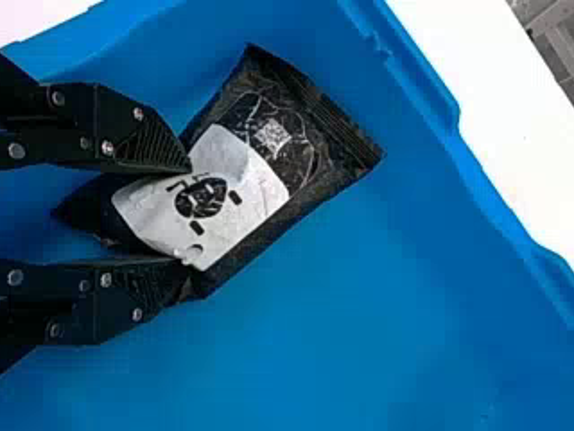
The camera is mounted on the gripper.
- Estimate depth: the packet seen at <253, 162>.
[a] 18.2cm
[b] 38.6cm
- a
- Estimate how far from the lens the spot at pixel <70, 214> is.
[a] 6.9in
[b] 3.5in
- a
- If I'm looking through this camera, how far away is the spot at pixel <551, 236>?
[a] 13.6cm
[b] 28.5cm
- b
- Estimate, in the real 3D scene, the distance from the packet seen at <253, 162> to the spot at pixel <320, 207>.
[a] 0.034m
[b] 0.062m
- b
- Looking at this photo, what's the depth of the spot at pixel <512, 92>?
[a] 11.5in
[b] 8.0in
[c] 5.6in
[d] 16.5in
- a
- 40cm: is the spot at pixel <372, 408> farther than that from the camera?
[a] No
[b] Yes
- a
